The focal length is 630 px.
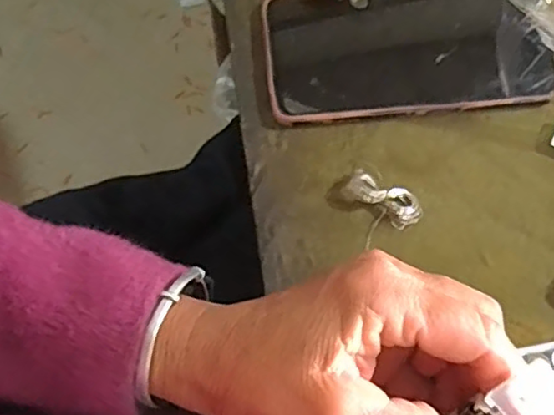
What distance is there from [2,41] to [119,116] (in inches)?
9.37

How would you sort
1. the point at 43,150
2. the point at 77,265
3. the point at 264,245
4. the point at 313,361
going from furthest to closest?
the point at 43,150, the point at 264,245, the point at 77,265, the point at 313,361

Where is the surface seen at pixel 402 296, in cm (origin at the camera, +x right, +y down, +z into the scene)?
(4.4, 3.2, 22.0)

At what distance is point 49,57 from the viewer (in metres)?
1.14

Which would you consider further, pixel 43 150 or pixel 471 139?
pixel 43 150

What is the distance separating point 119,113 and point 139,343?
934 millimetres

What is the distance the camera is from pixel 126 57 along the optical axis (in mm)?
1145

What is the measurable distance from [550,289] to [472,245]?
0.164ft

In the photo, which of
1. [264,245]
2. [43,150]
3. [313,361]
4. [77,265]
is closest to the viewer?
[313,361]

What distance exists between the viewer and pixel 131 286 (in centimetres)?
25.2

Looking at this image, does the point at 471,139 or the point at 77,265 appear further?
the point at 471,139

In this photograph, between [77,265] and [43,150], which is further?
[43,150]

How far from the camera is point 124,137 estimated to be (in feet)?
3.64

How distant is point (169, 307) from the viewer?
0.834 ft

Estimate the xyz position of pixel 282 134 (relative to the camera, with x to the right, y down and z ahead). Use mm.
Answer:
(4, -41, 358)

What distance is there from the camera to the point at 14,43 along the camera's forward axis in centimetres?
113.6

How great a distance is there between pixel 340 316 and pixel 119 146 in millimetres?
943

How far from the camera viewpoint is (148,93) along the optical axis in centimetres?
113.1

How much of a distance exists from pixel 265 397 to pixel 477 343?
0.08m

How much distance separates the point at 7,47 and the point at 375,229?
3.235ft

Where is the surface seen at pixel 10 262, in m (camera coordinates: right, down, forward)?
(-0.104, 0.022, 0.254)

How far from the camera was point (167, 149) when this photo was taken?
109.7cm

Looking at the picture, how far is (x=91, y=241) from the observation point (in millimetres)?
277
